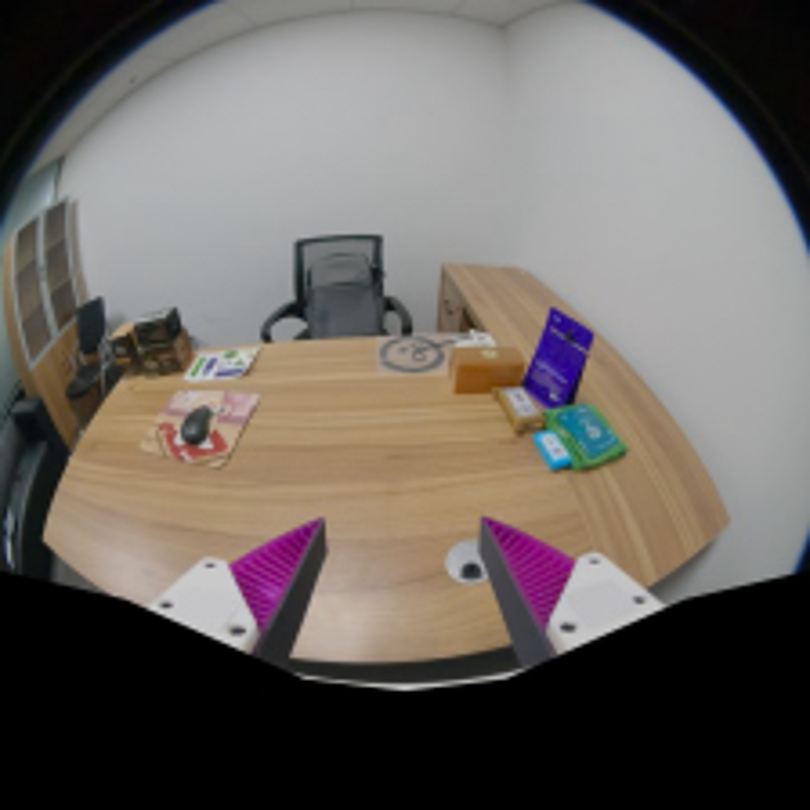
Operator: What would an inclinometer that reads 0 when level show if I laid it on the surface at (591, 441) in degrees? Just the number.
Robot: 8
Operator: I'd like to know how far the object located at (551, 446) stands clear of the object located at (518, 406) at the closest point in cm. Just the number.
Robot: 2
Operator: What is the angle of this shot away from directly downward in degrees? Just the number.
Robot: 49
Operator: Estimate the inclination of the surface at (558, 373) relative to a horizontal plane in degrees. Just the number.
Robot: 78
